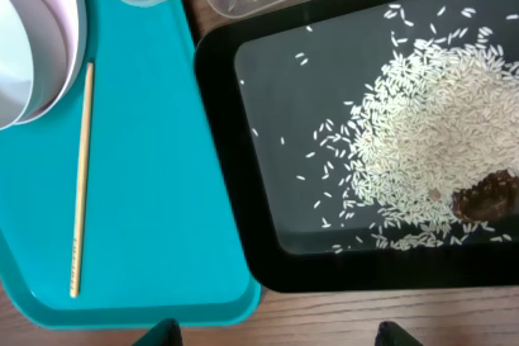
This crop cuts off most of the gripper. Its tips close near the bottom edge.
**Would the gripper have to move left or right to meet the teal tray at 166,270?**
left

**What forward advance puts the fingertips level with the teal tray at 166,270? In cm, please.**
24.0

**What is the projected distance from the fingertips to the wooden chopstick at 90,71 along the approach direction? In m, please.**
0.263

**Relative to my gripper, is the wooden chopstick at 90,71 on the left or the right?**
left

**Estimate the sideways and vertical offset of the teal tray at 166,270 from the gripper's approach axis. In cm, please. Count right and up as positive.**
(-10.2, -15.0)

